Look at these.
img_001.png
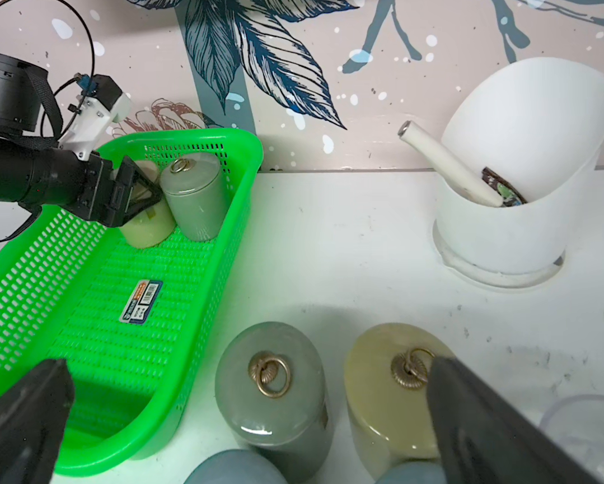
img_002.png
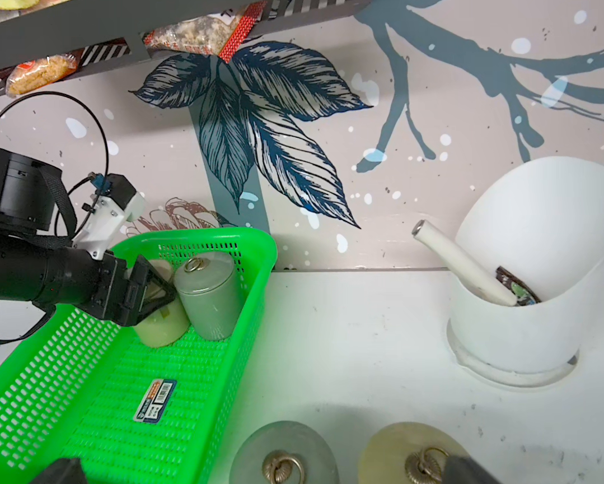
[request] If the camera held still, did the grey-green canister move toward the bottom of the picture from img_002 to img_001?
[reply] no
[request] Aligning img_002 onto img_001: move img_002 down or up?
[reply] up
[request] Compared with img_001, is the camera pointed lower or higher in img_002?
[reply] higher
